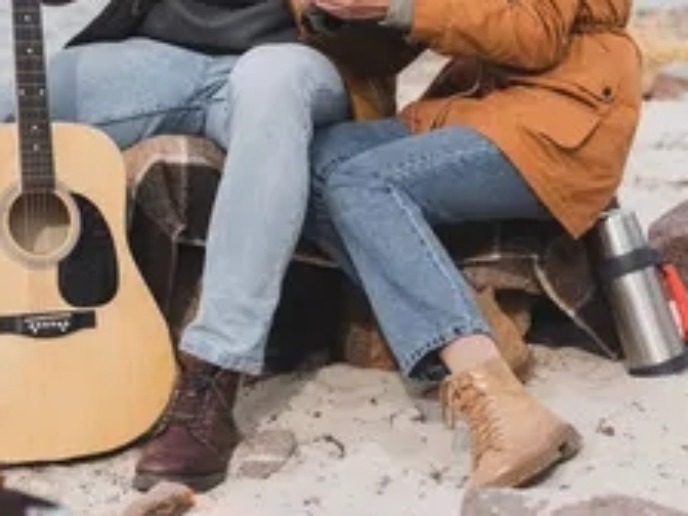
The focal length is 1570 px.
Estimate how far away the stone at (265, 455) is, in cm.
360.7
